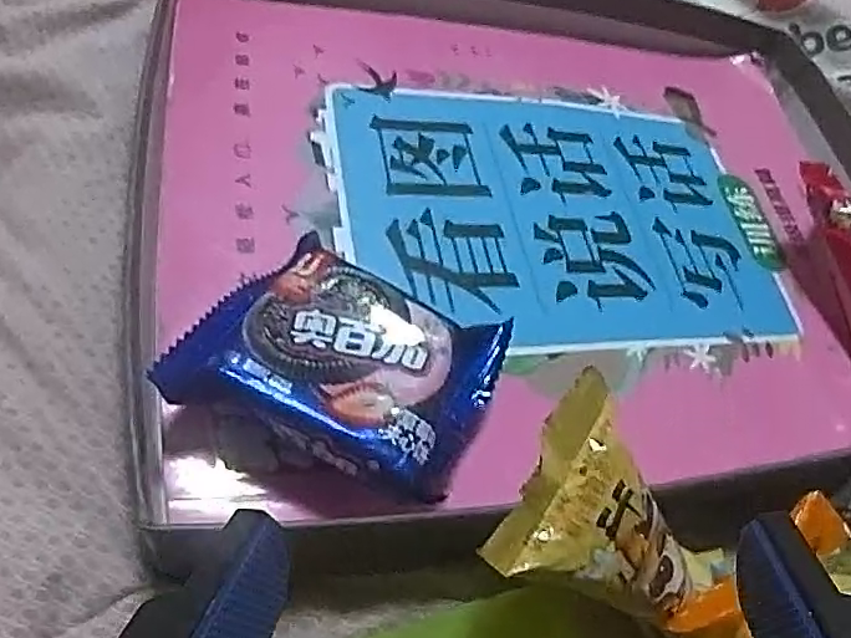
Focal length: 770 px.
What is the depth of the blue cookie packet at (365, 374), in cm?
19.4
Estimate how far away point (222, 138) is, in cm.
23.3
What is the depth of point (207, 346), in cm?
16.7
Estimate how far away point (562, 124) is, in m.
0.299
